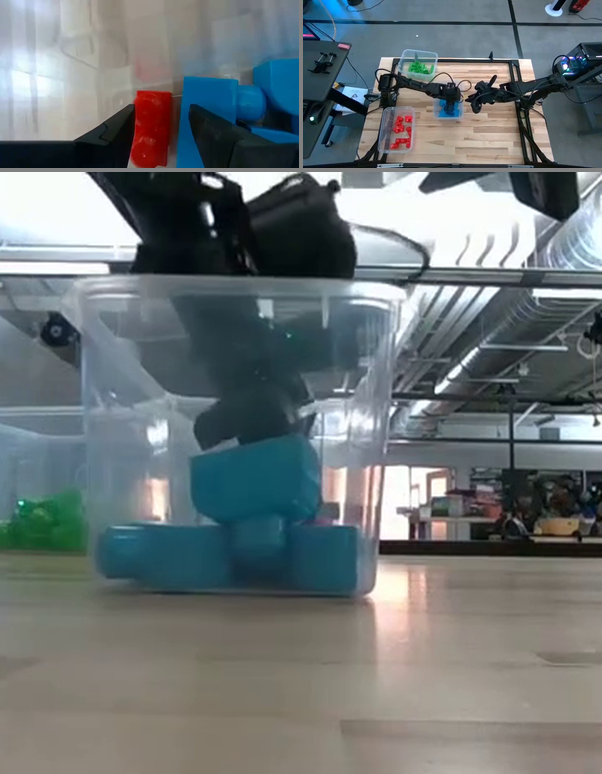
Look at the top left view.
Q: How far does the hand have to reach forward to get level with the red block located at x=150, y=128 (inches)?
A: 0.4 inches.
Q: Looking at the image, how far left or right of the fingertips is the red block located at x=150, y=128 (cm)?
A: 1.0 centimeters to the left, more or less.
